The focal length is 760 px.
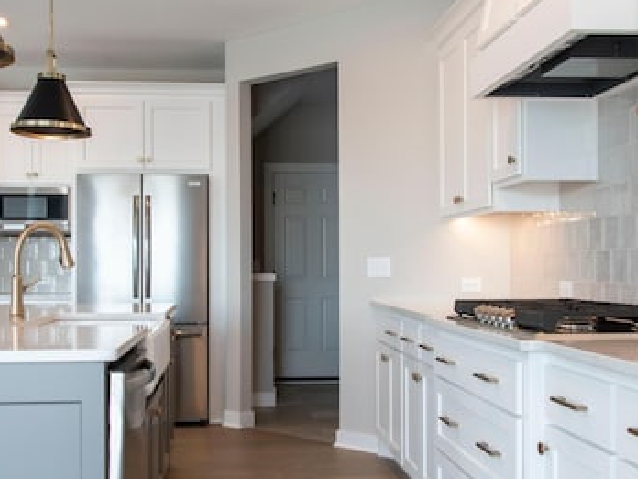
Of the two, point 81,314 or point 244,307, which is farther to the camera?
point 244,307

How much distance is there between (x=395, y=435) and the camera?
388 cm

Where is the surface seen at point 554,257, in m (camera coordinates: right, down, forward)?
(1.10, 0.09, 3.56)

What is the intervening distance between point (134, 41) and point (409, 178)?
233cm

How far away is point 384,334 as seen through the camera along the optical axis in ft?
13.7

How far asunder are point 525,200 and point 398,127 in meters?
1.38

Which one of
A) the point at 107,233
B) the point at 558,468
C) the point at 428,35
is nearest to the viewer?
the point at 558,468

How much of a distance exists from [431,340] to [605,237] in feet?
2.63

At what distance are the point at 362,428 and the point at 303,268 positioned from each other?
2.87 metres

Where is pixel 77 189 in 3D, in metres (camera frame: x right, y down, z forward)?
(-1.71, -0.35, 5.35)

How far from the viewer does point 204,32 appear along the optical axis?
526cm

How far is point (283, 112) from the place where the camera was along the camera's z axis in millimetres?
7215

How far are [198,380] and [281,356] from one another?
2.00m

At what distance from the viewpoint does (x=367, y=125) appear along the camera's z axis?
472 cm

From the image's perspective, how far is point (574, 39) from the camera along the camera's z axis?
220 cm

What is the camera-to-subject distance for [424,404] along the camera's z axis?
10.8ft

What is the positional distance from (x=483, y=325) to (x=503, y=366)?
0.32m

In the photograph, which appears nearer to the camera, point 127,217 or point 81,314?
point 81,314

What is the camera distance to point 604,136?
9.95 feet

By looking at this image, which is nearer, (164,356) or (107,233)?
(164,356)

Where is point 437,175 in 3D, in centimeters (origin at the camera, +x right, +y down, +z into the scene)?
(69, -37, 446)

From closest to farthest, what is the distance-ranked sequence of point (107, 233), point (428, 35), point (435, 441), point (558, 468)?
1. point (558, 468)
2. point (435, 441)
3. point (428, 35)
4. point (107, 233)

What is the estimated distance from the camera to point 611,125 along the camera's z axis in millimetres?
2988
